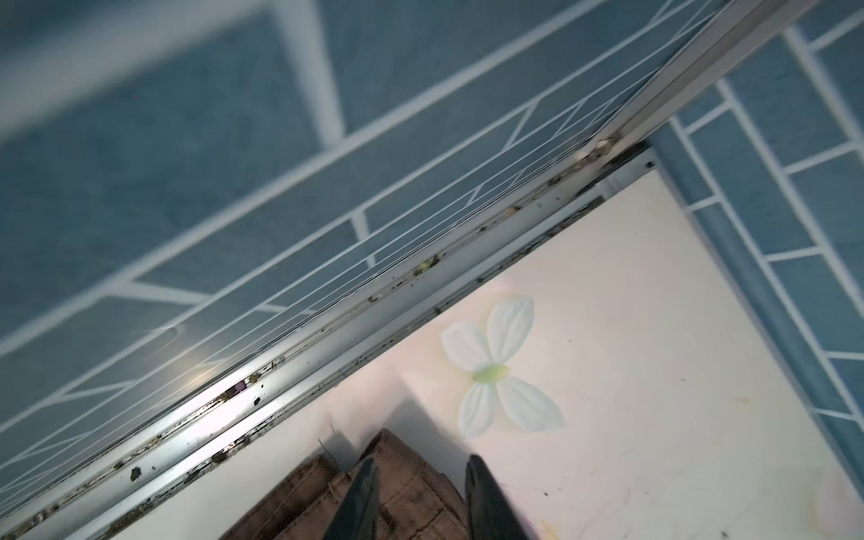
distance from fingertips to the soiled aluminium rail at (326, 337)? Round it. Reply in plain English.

The soiled aluminium rail at (326, 337) sits 20 cm from the gripper's fingertips.

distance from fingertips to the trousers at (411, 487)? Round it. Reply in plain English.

The trousers at (411, 487) sits 15 cm from the gripper's fingertips.

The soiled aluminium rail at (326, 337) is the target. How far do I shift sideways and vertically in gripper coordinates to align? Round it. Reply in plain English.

The sideways and vertical offset from the gripper's axis to the soiled aluminium rail at (326, 337) is 8 cm left and 7 cm down.

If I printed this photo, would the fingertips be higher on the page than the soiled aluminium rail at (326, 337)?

No.

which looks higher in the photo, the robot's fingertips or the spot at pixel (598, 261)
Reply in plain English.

The spot at pixel (598, 261) is higher in the photo.

